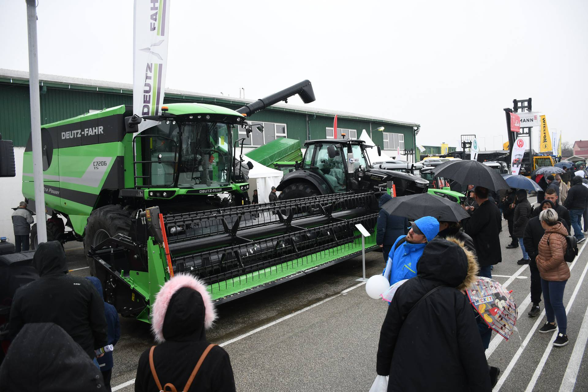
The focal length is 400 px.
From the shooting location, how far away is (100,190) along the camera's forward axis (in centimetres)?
760

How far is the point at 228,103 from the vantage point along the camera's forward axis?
18625mm

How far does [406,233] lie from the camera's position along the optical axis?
7.55 meters

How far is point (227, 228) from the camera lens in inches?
239

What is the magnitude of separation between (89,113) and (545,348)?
339 inches

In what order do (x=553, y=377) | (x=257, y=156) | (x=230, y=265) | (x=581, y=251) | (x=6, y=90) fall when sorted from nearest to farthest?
(x=553, y=377)
(x=230, y=265)
(x=581, y=251)
(x=6, y=90)
(x=257, y=156)

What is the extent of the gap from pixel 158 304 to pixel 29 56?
4256 mm

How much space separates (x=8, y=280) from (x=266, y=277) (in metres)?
3.45

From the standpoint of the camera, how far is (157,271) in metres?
4.78

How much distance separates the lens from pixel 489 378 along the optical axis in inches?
87.4

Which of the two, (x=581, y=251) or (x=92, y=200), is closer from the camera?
(x=92, y=200)

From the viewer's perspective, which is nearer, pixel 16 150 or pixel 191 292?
pixel 191 292

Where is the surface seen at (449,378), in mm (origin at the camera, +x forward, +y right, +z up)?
(2221, 864, -1012)

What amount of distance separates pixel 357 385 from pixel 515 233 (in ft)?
22.0

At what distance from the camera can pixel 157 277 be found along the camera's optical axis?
188 inches

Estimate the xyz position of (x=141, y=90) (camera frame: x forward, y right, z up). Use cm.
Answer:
(719, -274, 190)

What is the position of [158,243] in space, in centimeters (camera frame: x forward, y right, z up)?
(486, -164, -57)

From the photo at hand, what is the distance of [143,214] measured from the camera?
500 centimetres

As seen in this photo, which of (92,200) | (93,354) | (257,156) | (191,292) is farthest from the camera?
(257,156)

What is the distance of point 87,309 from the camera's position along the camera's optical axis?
112 inches

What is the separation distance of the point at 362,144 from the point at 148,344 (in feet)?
22.4

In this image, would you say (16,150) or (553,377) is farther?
(16,150)

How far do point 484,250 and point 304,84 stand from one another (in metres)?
7.82
